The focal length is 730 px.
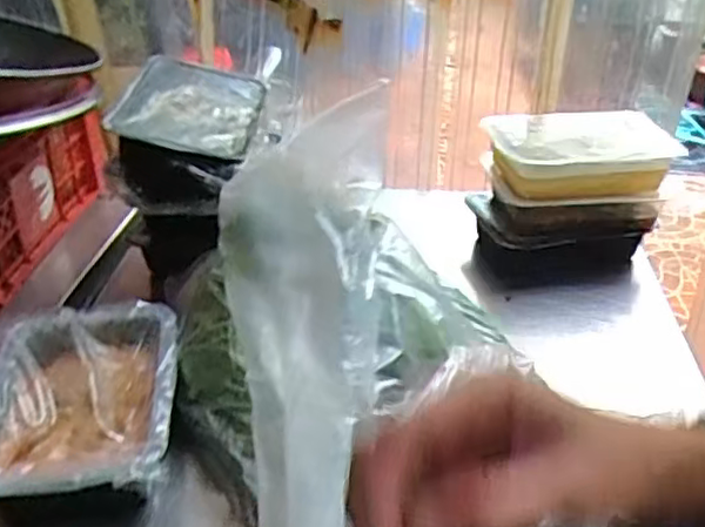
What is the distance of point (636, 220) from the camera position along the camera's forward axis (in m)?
0.785

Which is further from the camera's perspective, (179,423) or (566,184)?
(566,184)

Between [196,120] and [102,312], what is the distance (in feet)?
0.682

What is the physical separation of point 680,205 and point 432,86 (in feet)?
6.484

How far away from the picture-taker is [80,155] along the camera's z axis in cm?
86.3

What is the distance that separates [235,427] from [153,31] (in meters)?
0.512

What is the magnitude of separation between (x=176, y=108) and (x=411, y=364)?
39.9 cm

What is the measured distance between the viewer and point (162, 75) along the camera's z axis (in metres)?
0.774

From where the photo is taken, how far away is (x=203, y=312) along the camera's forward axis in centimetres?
61.4

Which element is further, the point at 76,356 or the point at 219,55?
the point at 219,55

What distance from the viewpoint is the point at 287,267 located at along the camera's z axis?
0.570m

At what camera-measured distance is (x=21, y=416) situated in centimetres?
56.2

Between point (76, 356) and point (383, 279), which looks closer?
point (383, 279)

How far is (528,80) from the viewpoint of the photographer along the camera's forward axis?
901mm

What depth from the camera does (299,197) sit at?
21.53 inches

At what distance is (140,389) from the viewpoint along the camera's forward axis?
58.3 cm

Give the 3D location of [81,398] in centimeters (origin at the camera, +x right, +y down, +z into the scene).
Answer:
(-21.4, 10.7, 59.0)

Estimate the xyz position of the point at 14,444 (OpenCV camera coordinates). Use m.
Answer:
(-0.242, 0.130, 0.538)

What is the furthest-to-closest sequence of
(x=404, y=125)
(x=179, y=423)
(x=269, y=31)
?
(x=404, y=125) > (x=269, y=31) > (x=179, y=423)

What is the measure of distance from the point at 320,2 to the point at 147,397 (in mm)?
450

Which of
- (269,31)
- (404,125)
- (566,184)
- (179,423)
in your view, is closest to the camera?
(179,423)

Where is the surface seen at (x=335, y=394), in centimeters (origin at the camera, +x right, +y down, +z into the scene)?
(-0.9, 7.4, 41.4)

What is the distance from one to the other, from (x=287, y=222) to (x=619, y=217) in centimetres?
39.9
